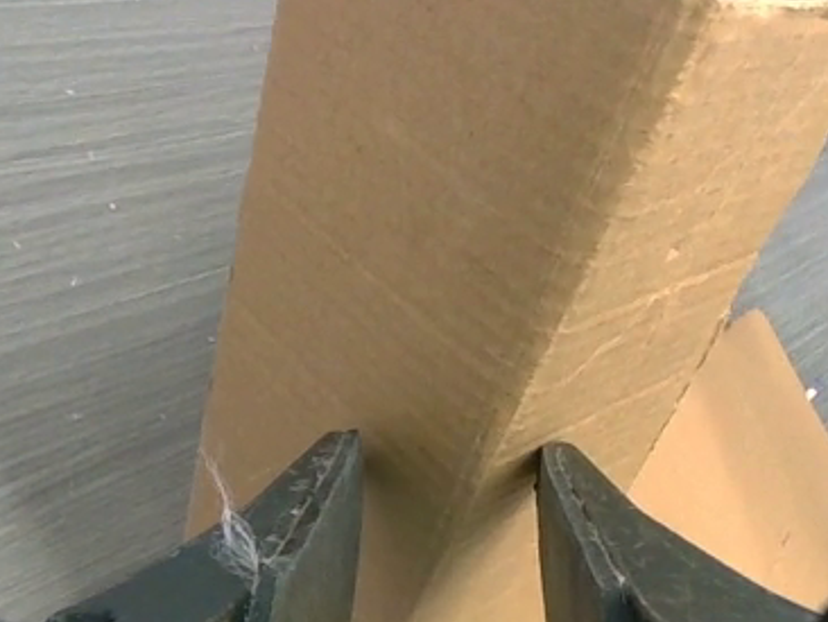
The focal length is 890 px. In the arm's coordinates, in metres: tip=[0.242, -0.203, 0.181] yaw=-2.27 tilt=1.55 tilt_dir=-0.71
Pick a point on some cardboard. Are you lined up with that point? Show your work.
Cardboard: at (575, 37)
Where the gripper would land if it went straight down: (440, 446)
Offset right in the image ≈ -0.016 m, ignoring height (the point only appears right of the landing spot because of the viewpoint)
Offset up in the image ≈ 0.016 m
Image right, in the arm's axes = (cos(yaw), sin(yaw)) = (cos(-2.27), sin(-2.27)) = (-0.644, -0.765)
Image up, in the arm's axes = (-sin(yaw), cos(yaw)) = (0.765, -0.644)
Move = offset right * image right + offset up * image up = -0.016 * (-0.644, -0.765) + 0.016 * (0.765, -0.644) = (0.023, 0.002) m
New position = tip + move = (0.242, -0.203) + (0.023, 0.002) = (0.265, -0.201) m
Distance to move = sqrt(0.023^2 + 0.002^2) = 0.023 m
Lined up (within 0.02 m)? 0.023 >= 0.02, so no
